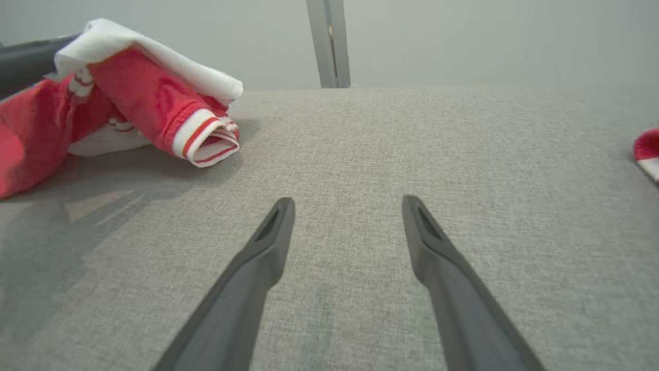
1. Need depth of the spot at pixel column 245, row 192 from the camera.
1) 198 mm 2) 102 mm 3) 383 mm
1) 198 mm
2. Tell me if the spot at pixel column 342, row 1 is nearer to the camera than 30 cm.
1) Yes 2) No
2) No
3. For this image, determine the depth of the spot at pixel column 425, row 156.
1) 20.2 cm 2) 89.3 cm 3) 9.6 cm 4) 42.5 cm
1) 20.2 cm
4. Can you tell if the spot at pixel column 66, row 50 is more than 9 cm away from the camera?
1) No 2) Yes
2) Yes
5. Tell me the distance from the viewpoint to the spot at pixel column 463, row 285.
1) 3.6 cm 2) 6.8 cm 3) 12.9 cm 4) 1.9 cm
2) 6.8 cm
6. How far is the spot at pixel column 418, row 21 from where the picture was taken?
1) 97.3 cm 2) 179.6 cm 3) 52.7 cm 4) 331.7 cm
3) 52.7 cm
